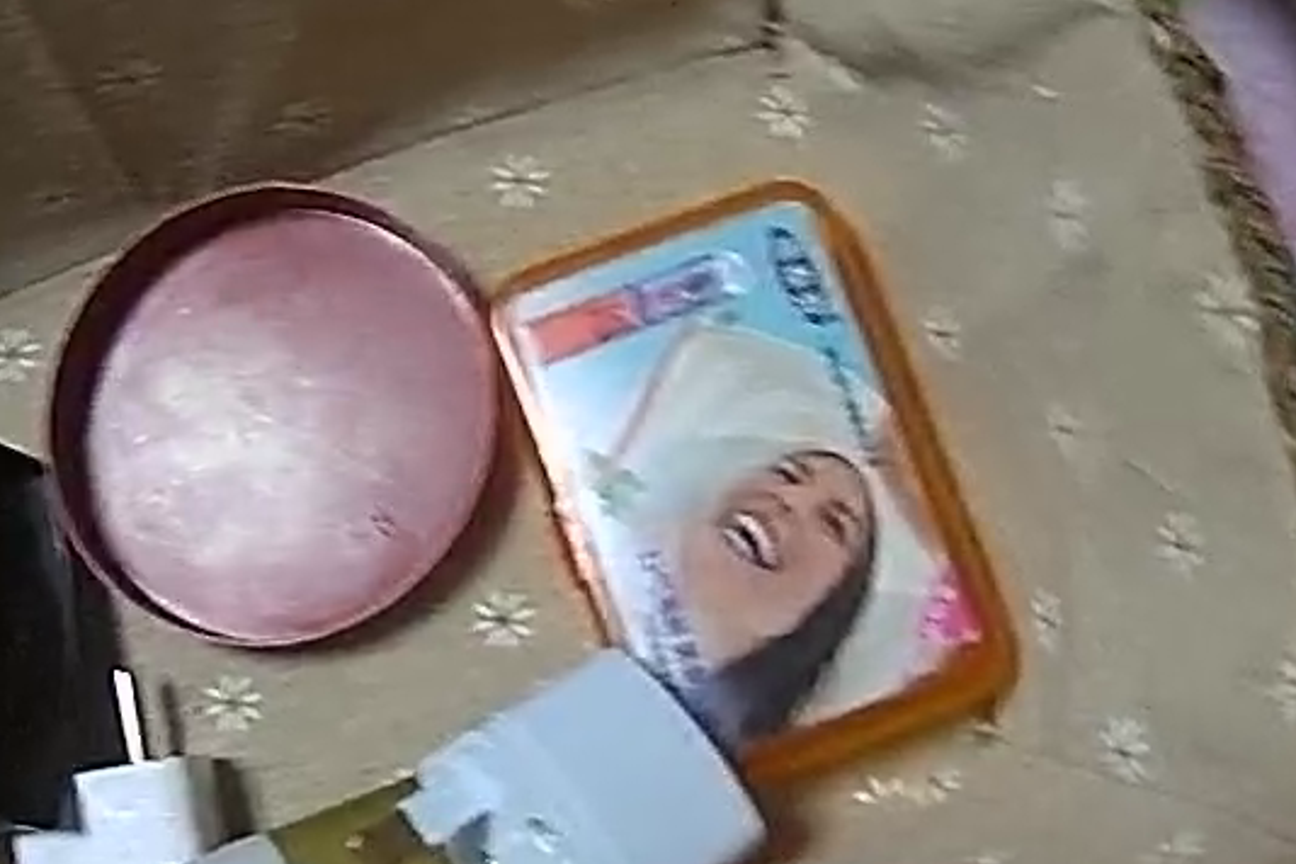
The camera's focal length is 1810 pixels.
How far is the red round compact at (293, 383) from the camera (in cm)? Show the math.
Physical span ≈ 7.6 cm
Endpoints: (175, 621), (379, 212)
Span in the image = √((379 − 175)² + (621 − 212)²) = 457 px
Depth = focal length × physical span ÷ span in the image = 1810 × 7.6 ÷ 457 = 30.1 cm
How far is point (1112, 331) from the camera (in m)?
0.227
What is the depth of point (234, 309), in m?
0.295
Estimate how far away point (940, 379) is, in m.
0.280
